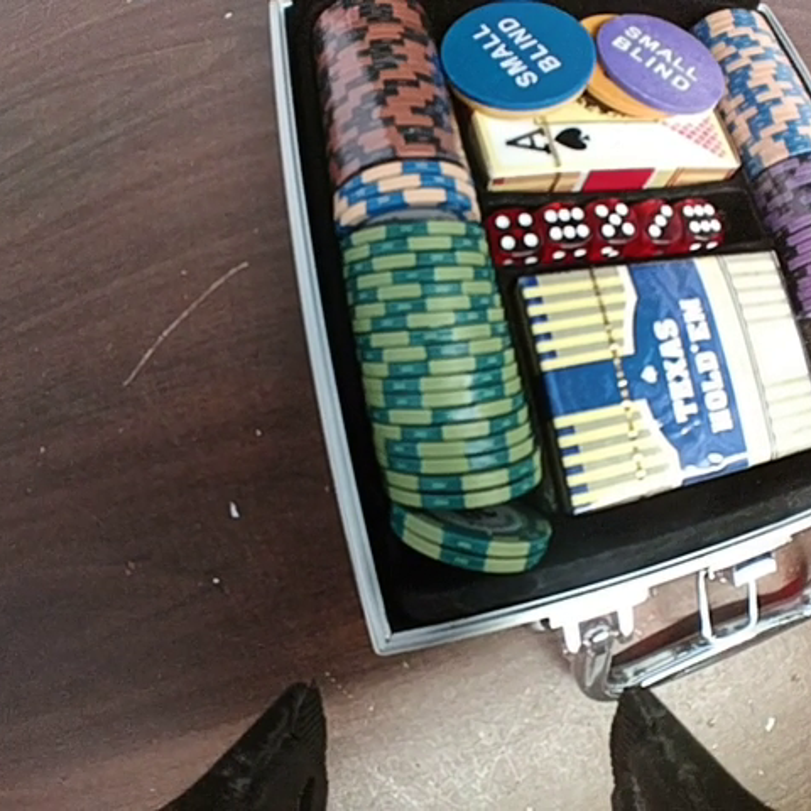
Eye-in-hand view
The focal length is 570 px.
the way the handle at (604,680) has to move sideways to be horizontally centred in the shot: left.
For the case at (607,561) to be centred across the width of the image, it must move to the left.
